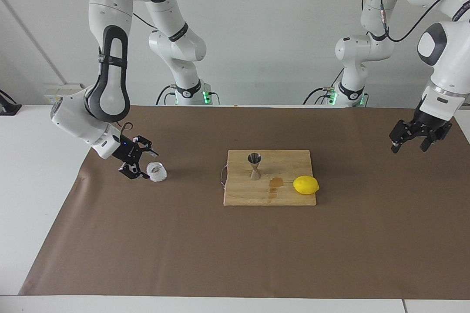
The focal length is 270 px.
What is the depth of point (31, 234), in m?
0.884
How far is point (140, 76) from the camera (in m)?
1.849
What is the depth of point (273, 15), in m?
1.533
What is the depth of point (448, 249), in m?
0.875
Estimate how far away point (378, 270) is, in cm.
82.9
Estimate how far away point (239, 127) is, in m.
1.176
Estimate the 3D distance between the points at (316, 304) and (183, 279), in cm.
39.9
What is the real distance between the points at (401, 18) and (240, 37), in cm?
94.6
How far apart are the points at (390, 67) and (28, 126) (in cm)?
205.6
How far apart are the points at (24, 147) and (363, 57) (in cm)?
145.4
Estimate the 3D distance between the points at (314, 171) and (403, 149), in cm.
39.6
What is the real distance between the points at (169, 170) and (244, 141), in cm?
32.0
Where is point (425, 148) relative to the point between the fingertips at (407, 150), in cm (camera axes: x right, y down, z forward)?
4.5, -0.6, -0.9
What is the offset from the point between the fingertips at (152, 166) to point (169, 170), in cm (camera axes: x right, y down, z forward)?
4.2, 1.6, 5.8
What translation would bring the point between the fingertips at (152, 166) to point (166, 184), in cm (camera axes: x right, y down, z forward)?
4.3, 6.9, 2.1
